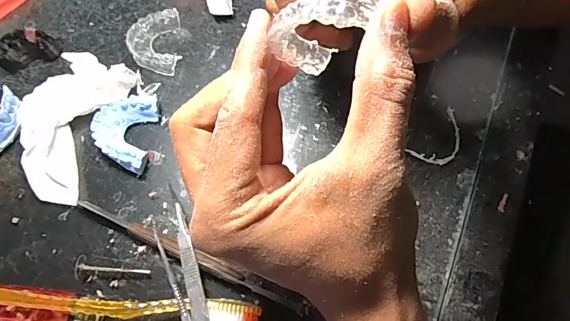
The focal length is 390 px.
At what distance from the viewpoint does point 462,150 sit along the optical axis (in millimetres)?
281

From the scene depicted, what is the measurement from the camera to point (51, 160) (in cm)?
28.0

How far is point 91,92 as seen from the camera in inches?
11.50

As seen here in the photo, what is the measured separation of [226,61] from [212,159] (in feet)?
0.60

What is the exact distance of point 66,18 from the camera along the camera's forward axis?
0.33m

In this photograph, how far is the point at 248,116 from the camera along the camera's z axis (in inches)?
5.80

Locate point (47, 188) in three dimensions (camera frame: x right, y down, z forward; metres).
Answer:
(-0.170, 0.020, 0.277)

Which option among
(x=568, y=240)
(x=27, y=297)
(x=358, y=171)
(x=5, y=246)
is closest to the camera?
(x=358, y=171)

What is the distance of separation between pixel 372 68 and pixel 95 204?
0.744 ft

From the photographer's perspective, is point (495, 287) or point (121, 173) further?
point (121, 173)

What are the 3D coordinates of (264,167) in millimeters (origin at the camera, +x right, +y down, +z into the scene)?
(-11, 4, 199)

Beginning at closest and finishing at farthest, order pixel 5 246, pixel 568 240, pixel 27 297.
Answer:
pixel 27 297, pixel 5 246, pixel 568 240

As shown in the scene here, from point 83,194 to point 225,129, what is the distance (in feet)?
0.61

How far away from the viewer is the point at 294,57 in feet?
0.58

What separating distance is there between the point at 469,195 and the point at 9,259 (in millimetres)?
323

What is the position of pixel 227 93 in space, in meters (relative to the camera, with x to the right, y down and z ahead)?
(-0.022, -0.026, 0.150)

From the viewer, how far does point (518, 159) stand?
0.28m

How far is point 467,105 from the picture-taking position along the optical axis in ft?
0.96

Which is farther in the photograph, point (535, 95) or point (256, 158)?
point (535, 95)

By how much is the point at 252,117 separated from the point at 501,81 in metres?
0.24

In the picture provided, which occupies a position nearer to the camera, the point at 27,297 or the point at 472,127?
the point at 27,297

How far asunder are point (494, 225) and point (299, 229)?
18.3cm

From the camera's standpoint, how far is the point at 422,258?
257 millimetres
